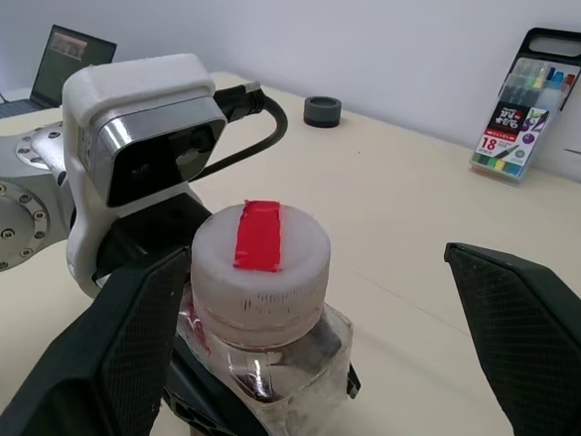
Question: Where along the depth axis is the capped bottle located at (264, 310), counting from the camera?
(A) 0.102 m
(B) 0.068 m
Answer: A

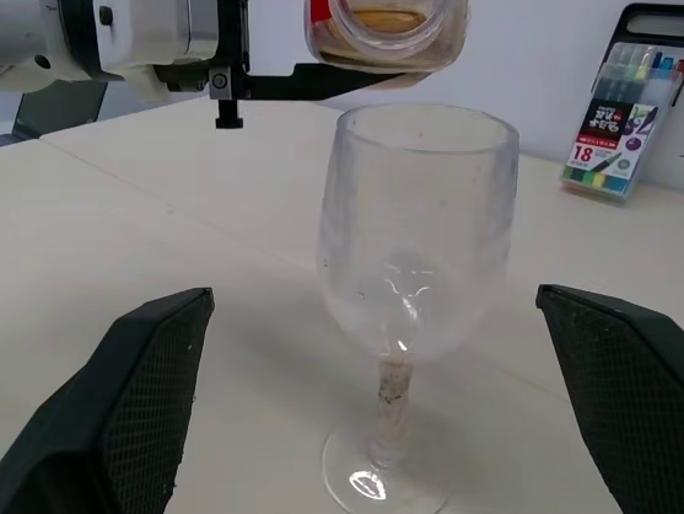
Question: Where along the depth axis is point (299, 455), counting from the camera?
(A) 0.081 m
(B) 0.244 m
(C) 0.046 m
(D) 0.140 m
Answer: B

